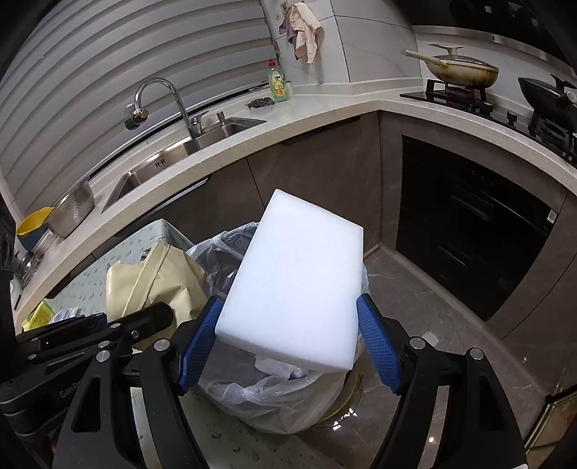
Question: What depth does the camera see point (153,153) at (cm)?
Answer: 83.6 cm

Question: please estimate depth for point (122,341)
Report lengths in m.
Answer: 0.083 m

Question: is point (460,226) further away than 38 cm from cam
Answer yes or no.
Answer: yes

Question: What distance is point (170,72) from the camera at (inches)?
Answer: 27.7 in

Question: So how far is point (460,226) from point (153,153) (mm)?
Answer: 1297 mm

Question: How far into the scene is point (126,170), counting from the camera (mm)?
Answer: 798 mm

